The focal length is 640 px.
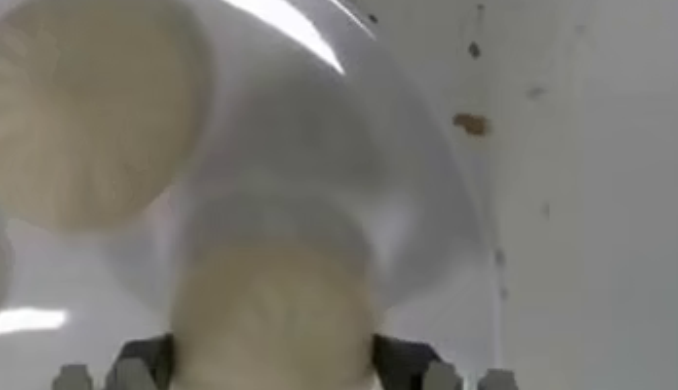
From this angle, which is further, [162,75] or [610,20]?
[610,20]

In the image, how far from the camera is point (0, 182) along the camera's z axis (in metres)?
0.20

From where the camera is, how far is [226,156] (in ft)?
0.76

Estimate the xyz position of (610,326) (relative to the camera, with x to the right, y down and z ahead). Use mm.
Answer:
(109, 54, 279)

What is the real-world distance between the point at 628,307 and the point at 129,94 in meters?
0.22

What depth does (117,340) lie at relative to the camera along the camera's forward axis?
0.756 ft

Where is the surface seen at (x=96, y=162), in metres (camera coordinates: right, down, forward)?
(-0.083, -0.011, 0.209)

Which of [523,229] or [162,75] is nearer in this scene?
[162,75]

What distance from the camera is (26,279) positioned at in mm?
218

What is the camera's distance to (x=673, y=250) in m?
0.29

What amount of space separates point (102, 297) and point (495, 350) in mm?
152

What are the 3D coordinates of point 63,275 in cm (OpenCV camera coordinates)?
(-10.1, 3.0, 22.1)

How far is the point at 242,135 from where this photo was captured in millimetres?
232

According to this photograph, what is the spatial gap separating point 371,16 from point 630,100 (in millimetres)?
114

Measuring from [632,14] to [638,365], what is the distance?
0.14 m

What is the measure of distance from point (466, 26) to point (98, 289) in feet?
0.57

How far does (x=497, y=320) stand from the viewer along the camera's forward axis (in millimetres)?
256

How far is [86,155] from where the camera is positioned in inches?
8.20

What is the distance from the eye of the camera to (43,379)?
22.5 cm

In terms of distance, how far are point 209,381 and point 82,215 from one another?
73 millimetres

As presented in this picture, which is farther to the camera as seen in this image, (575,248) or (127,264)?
(575,248)
